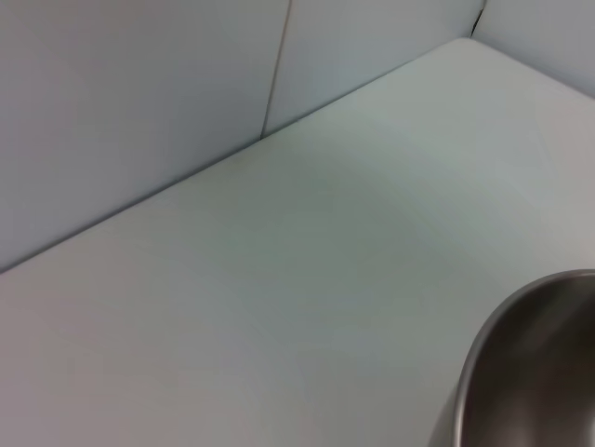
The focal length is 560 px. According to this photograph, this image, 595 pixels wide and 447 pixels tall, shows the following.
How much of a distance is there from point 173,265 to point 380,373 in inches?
5.57

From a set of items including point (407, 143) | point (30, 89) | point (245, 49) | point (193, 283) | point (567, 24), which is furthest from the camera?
point (567, 24)

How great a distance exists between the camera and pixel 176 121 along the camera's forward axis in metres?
0.37

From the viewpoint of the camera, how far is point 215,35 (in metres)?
0.35

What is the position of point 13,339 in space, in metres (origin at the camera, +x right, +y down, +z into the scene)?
(-0.145, 0.059, 0.298)

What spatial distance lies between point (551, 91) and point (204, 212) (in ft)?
1.49

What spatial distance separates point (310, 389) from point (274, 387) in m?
0.02

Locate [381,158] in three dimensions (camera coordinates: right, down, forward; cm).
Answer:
(7.7, -5.7, 48.2)

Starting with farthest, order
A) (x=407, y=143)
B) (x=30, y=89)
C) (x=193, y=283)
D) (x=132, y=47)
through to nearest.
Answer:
(x=407, y=143), (x=193, y=283), (x=132, y=47), (x=30, y=89)

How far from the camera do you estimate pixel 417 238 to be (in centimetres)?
41.8

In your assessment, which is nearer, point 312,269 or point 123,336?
point 123,336

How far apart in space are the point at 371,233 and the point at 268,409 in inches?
6.35

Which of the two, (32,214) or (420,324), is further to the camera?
(420,324)

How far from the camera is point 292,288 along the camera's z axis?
360 mm

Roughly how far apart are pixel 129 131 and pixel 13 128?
7.5 centimetres

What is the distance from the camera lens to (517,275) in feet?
1.35

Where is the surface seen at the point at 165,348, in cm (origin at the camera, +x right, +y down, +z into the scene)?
(-6.9, 6.8, 31.2)

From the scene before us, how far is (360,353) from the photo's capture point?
335 mm

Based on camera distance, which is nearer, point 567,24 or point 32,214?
point 32,214

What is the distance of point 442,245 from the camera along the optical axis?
16.45 inches

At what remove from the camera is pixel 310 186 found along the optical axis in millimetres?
436

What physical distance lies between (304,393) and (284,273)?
8.5 centimetres

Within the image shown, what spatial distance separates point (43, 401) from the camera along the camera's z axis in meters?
0.28
